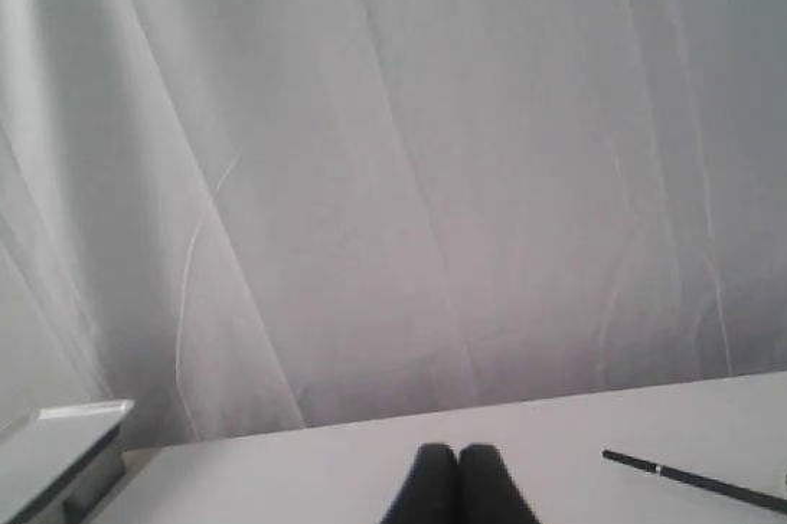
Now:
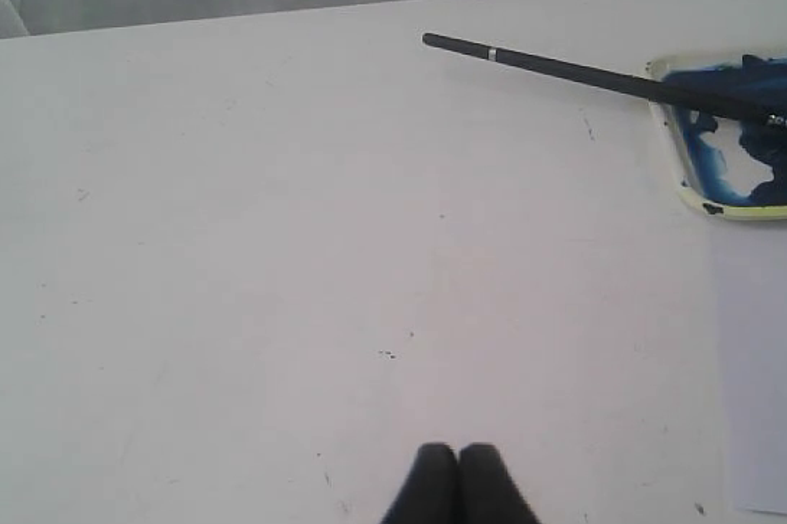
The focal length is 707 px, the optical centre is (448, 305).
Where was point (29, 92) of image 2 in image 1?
[312, 491]
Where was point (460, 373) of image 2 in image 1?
out of view
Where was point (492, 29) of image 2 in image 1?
[652, 430]
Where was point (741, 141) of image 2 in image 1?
out of view
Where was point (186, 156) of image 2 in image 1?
out of view
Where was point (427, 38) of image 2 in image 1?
[606, 453]
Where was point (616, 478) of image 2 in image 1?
out of view
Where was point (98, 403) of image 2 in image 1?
out of view
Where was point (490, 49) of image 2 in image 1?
[656, 466]
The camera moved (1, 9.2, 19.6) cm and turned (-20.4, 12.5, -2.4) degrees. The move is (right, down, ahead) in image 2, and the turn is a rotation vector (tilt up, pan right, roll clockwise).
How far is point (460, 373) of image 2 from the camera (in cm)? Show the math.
Same point in image 1: out of view, so can't triangulate
Estimated depth ≈ 31.8 cm
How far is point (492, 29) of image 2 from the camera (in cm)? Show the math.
Same point in image 1: (652, 430)
Lens distortion: small
With the camera's turn undone = (652, 430) rotated by (20.4, -12.5, 2.4) degrees = (491, 180)
Disparity in y = 180 − 29 = 151 px
Pixels from centre = 180 − 305 = -125 px
Depth = (focal length × move down − pixels from centre × move ahead) ÷ disparity = (707 × 9.2 − (-125) × 19.6) ÷ 151 = (6504.4 − (-2450)) ÷ 151 = 8954.4 ÷ 151 = 59.3 cm
